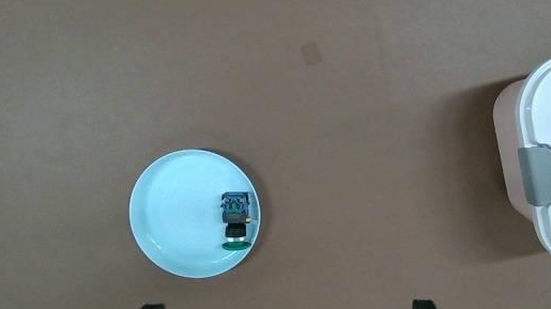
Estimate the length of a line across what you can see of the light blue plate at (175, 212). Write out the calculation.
Real span ≈ 18.4 cm
Edge pixels: (194, 150), (194, 277)
Span in pixels = 277 - 150 = 127 px
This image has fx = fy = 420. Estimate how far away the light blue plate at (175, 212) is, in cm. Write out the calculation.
Depth = focal length * real span / span in pixels = 420 * 18.4 / 127 = 60.9 cm
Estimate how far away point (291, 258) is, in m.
0.606
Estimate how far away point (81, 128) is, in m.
0.588
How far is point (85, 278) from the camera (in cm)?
61.2
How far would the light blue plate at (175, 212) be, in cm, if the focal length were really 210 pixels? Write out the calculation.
Depth = focal length * real span / span in pixels = 210 * 18.4 / 127 = 30.4 cm
